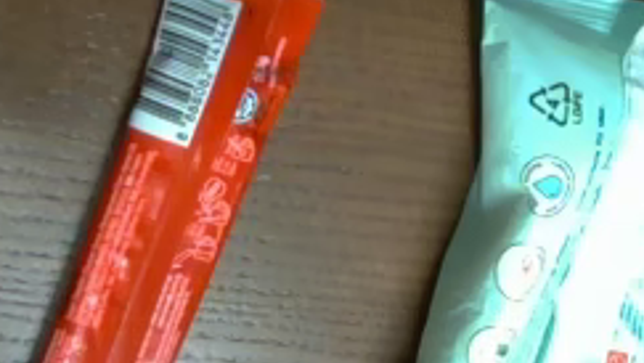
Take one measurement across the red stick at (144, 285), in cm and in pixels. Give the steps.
Physical span ≈ 2.8 cm
Opposite edges: (81, 262), (200, 306)
Apparent span = √((200 - 81)² + (306 - 262)²) = 127 px
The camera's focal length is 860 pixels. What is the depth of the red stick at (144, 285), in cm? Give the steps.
Depth = focal length · physical span / apparent span = 860 · 2.8 / 127 = 19.0 cm
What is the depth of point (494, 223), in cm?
18.8
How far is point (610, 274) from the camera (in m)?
0.194
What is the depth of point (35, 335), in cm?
19.0
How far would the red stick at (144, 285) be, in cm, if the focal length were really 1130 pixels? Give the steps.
Depth = focal length · physical span / apparent span = 1130 · 2.8 / 127 = 24.9 cm
